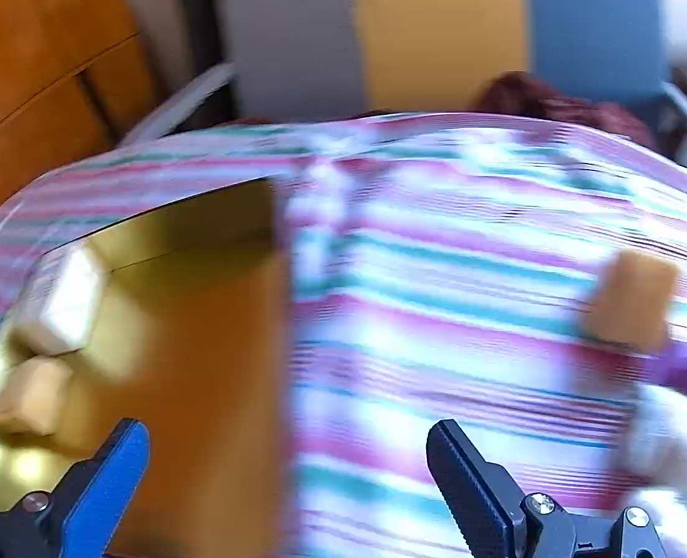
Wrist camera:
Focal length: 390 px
What is the depth value of the box @ (63, 306)?
=> 0.269 m
how about the tray @ (189, 377), is it farther than 0.1 m from the camera
(yes/no)
=> yes
If you measured from the camera, how much farther would the spot at (611, 239) be than the spot at (43, 488)?
=> 0.098 m
Determine whether the spot at (392, 303) is positioned at a distance of less than 0.5 m from the camera. (yes/no)
=> yes
Which object, the spot at (22, 366) or the spot at (497, 528), has more distance to the camera?
=> the spot at (22, 366)
Camera distance of the spot at (516, 340)?
=> 0.239 m
Camera distance of the spot at (197, 494)?
=> 0.190 m
Measure the box @ (63, 306) to the tray @ (189, 377), straight line.
=> 0.144 m
